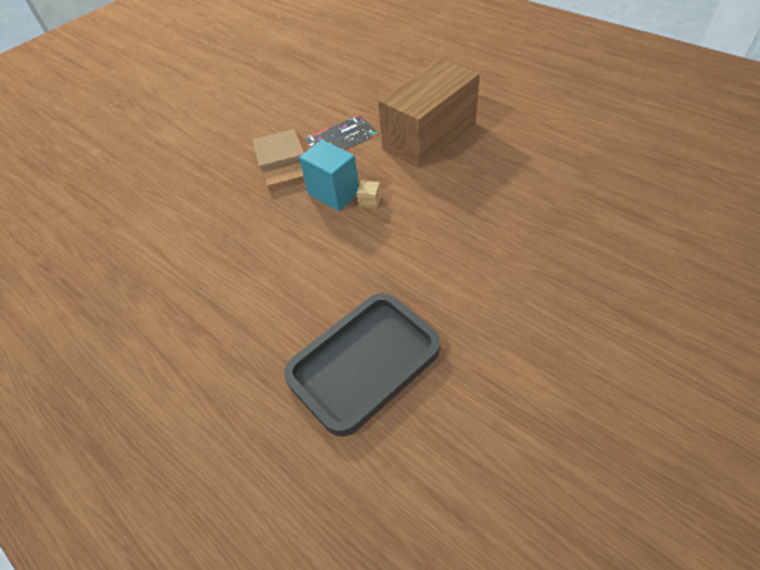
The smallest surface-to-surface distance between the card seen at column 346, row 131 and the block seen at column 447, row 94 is 25 mm.
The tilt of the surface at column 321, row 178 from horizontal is 89 deg.
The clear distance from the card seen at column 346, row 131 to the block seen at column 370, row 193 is 86 mm.
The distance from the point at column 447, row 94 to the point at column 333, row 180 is 175 mm.
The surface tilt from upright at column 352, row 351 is 90 deg.
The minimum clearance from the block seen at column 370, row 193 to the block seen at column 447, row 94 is 65 mm.
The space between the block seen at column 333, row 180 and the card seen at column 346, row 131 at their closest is 37 mm.
